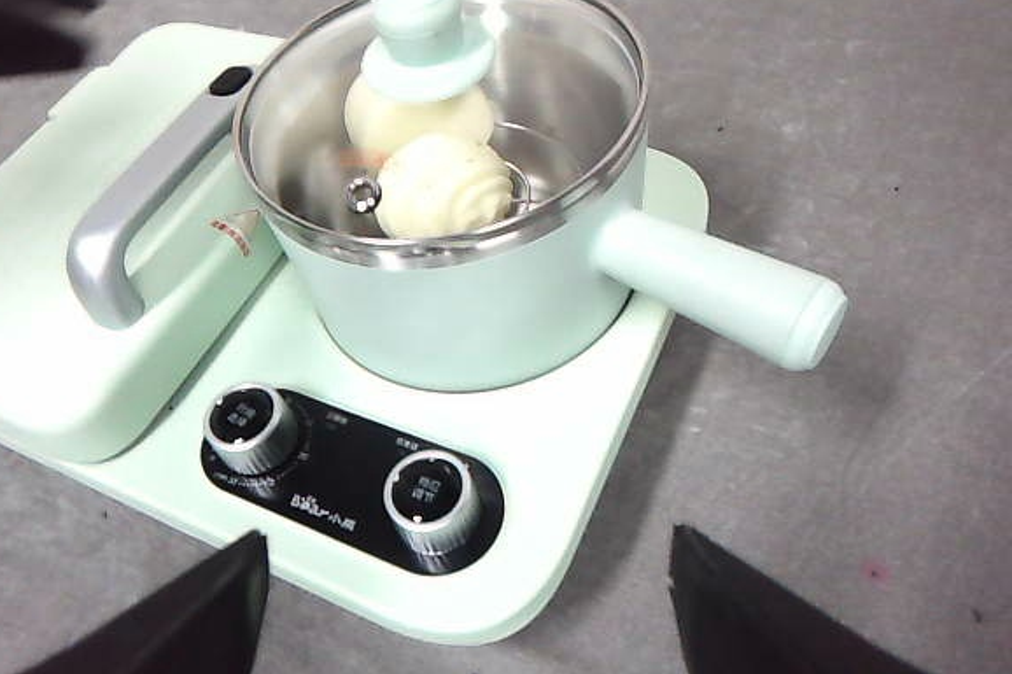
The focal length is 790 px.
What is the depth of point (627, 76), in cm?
30.1
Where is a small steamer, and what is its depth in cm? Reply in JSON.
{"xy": [471, 298], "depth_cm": 27.9}
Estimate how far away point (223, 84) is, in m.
0.355
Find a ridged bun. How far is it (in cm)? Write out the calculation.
Location: (442, 189)
Edge pixels: (380, 185), (512, 185)
Apparent size = 512 - 380 = 132 px
Actual size ~ 5.4 cm
Distance = focal length * actual size / apparent size = 790 * 5.4 / 132 = 32.3 cm
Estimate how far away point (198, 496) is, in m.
0.321
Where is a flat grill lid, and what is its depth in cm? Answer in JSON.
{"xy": [13, 298], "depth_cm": 35.5}
